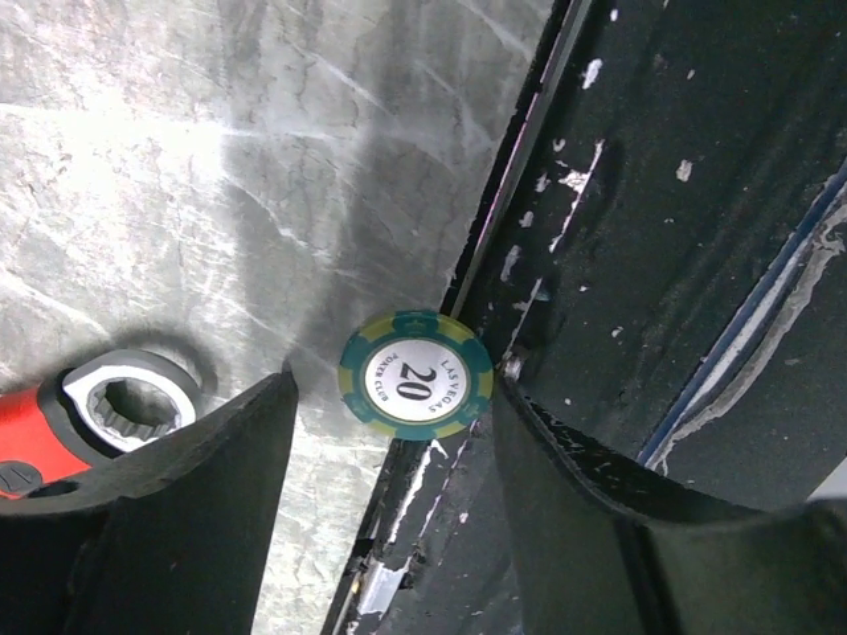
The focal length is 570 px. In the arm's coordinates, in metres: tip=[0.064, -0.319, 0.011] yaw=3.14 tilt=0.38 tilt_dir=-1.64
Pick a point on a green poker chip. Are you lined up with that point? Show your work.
Green poker chip: at (417, 369)
Going straight down, the gripper lands at: (390, 387)
Offset right in the image ≈ 0.006 m
Offset up in the image ≈ 0.009 m
Image right, in the arm's axes = (cos(yaw), sin(yaw)) = (cos(3.14), sin(3.14)) = (-1.000, 0.002)
Image up, in the arm's axes = (-sin(yaw), cos(yaw)) = (-0.002, -1.000)
Move = offset right × image right + offset up × image up = 0.006 × (-1.000, 0.002) + 0.009 × (-0.002, -1.000) = (-0.006, -0.009) m
Goal = tip + move = (0.064, -0.319) + (-0.006, -0.009) = (0.058, -0.328) m
Length of the move = √((-0.006)² + (-0.009)²) = 0.011 m
Lined up (within 0.02 m)? 0.011 < 0.02, so yes
